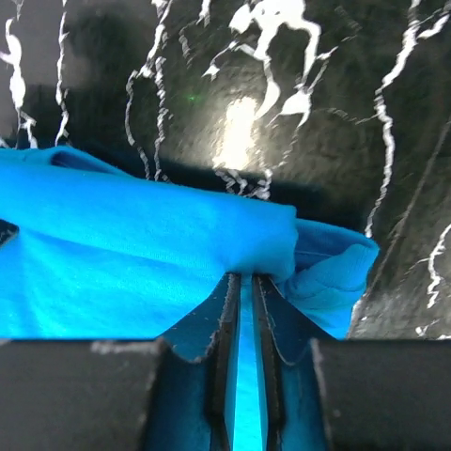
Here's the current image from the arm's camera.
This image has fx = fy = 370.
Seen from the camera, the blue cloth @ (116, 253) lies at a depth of 0.15 meters.
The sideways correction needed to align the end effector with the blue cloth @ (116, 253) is 0.05 meters to the left.
